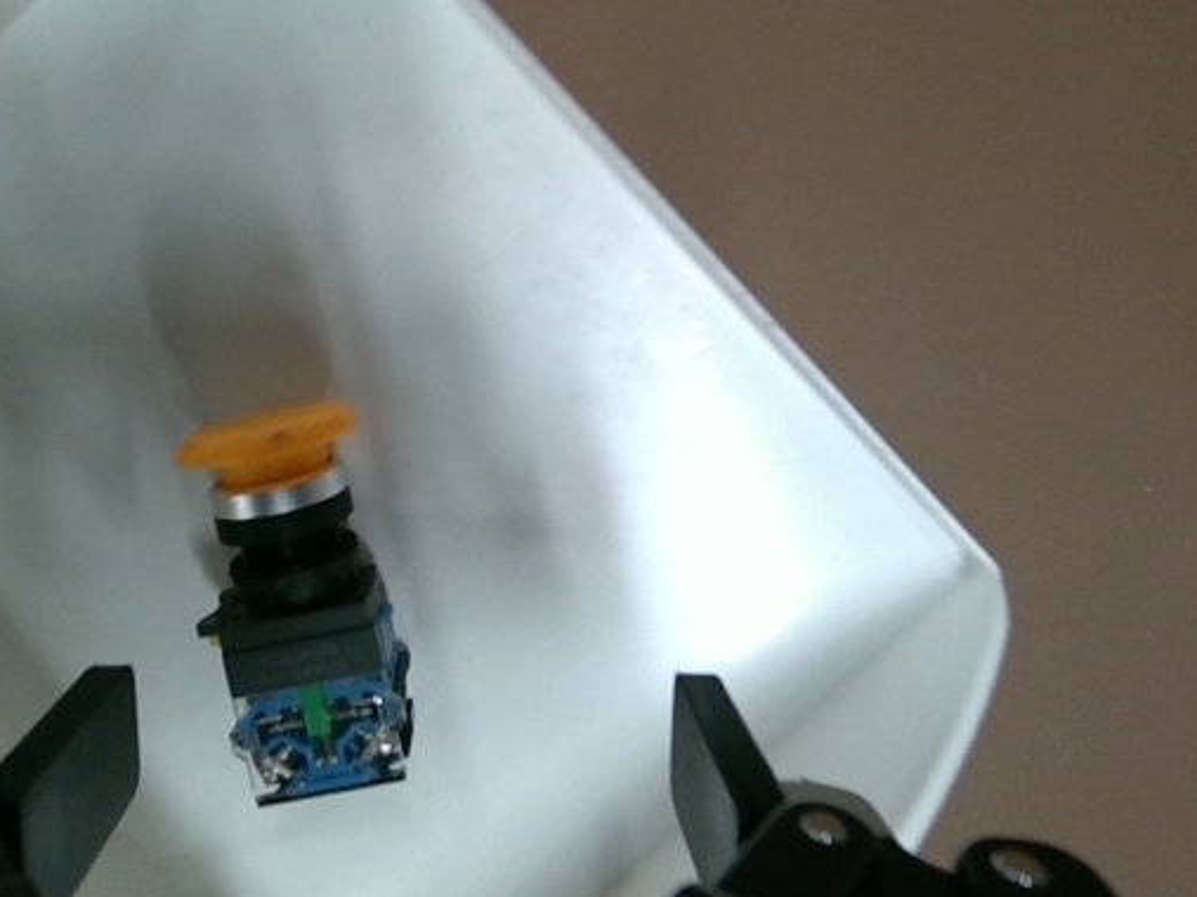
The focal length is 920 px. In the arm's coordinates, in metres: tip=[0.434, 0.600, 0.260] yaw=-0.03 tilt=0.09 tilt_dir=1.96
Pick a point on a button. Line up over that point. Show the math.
Button: at (291, 598)
Going straight down, the gripper lands at: (431, 617)
Error right in the image ≈ -0.025 m
Error up in the image ≈ 0.012 m
Image right, in the arm's axes = (cos(yaw), sin(yaw)) = (cos(-0.03), sin(-0.03)) = (1.000, -0.030)
Image up, in the arm's axes = (-sin(yaw), cos(yaw)) = (0.030, 1.000)
Move = error right * image right + error up * image up = -0.025 * (1.000, -0.030) + 0.012 * (0.030, 1.000) = (-0.025, 0.013) m
Target = tip + move = (0.434, 0.600) + (-0.025, 0.013) = (0.409, 0.613) m
Length of the move = sqrt((-0.025)^2 + 0.013^2) = 0.028 m
Already lined up (within 0.02 m)? 0.028 >= 0.02, so no
